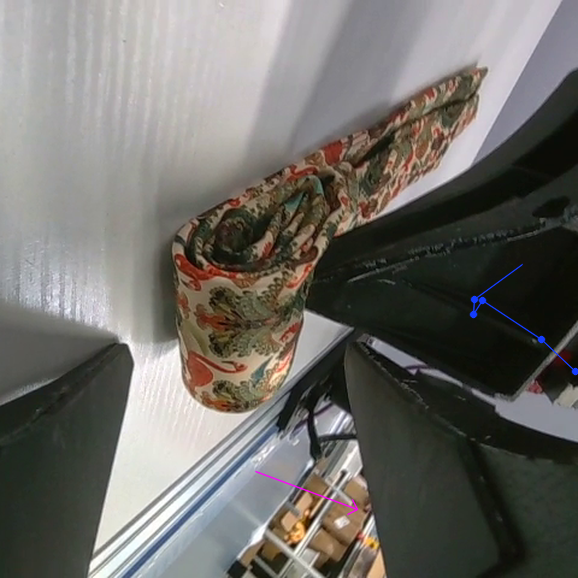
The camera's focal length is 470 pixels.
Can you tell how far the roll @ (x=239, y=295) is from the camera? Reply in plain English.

Estimated at 12.9 cm.

